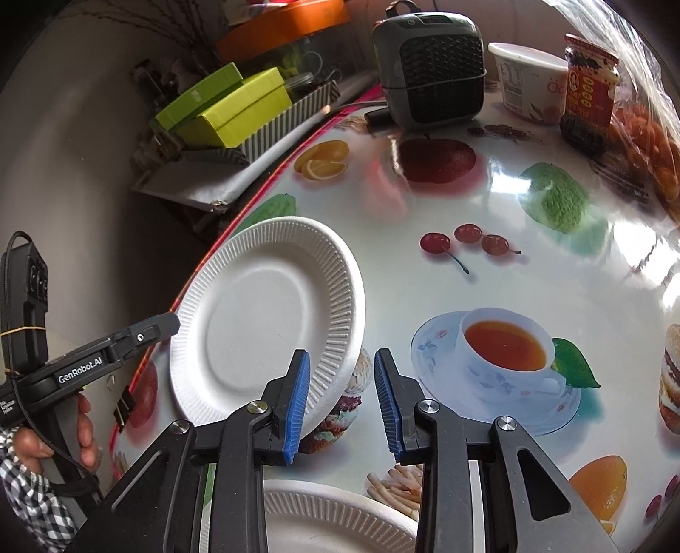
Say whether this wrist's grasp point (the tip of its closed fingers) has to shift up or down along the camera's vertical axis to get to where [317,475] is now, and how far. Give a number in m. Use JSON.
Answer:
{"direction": "down", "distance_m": 0.070}

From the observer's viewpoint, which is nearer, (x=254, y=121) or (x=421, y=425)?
(x=421, y=425)

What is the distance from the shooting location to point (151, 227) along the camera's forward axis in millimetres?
785

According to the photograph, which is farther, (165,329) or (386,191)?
(386,191)

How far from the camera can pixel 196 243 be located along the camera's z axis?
963 millimetres

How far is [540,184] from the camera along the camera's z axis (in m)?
0.160

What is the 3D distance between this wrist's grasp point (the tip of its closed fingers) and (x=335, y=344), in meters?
0.012

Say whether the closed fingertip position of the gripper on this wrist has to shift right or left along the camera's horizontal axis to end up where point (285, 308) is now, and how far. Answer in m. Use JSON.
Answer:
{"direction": "left", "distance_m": 0.038}

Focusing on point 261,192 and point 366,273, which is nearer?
point 366,273

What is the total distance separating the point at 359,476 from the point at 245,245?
0.627 ft

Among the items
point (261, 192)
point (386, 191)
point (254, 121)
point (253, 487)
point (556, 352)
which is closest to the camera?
point (253, 487)

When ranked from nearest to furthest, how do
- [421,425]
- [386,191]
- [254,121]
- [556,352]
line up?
1. [421,425]
2. [556,352]
3. [386,191]
4. [254,121]

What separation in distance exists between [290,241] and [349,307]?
78 mm

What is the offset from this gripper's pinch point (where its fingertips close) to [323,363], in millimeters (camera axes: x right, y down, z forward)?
(-10, 4, 9)

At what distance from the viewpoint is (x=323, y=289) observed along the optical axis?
16.3 cm

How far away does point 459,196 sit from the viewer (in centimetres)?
18.0

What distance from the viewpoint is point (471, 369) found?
0.403 feet

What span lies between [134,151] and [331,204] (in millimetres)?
896

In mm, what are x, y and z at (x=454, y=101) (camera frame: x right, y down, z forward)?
(117, -191, 196)

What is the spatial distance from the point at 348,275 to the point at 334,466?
0.363 feet

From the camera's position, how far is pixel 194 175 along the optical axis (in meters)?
0.417

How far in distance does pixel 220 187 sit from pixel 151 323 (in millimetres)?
250

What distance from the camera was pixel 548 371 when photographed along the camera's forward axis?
0.342 ft

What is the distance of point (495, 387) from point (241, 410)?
12.1 cm

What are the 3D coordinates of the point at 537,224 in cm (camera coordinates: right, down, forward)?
(14.4, -4.7, 14.6)

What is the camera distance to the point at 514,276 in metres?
0.137

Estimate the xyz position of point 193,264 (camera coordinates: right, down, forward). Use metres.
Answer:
(-0.626, -0.105, 0.993)
